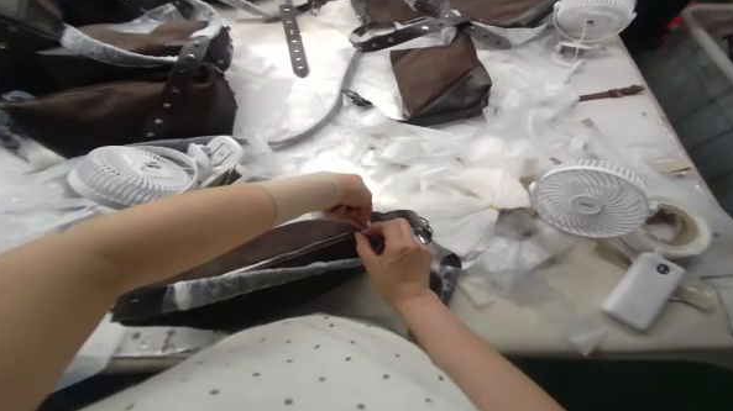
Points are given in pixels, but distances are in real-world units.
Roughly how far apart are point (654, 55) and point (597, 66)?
83.4 cm

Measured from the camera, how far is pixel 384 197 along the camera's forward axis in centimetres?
74.9

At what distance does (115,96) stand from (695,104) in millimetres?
1623

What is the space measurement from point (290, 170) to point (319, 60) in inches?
15.64

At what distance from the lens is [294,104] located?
84.6 cm

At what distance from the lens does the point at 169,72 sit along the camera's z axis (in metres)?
0.647

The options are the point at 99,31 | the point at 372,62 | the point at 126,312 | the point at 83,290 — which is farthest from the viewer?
the point at 372,62

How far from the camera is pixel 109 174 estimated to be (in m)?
0.589

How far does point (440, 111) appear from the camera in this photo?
0.750m

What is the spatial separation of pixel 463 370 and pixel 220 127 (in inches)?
26.01

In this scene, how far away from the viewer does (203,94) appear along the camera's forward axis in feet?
2.283

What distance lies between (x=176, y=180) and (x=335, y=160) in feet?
0.913

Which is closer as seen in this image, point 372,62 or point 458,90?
point 458,90

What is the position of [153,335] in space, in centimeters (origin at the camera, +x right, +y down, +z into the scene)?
(-31.3, 24.7, 66.6)

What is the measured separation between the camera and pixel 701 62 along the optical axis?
1.148m

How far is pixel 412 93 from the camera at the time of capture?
2.514 ft

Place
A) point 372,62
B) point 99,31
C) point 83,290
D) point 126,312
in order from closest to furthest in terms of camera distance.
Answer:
point 83,290, point 126,312, point 99,31, point 372,62

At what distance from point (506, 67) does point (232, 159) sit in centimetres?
64.5

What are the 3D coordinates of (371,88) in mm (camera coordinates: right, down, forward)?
(10, -359, 866)

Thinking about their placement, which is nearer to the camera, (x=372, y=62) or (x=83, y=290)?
(x=83, y=290)

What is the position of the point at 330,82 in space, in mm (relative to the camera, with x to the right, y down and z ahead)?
(-83, -369, 854)

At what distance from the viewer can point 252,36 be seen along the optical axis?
36.95 inches
